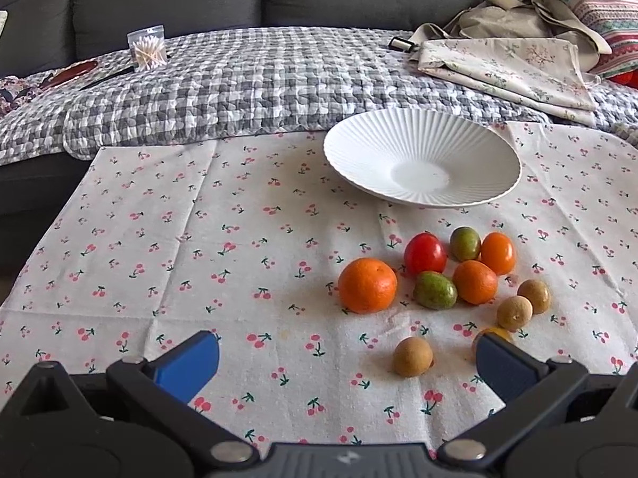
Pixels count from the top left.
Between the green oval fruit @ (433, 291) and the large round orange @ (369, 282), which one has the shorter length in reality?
The green oval fruit.
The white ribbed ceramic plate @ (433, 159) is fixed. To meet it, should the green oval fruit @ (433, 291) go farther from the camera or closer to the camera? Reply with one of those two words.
Farther.
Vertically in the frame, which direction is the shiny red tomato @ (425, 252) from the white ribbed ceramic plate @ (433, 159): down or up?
Down.
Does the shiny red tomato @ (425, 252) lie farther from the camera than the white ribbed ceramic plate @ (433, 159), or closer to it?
Closer.
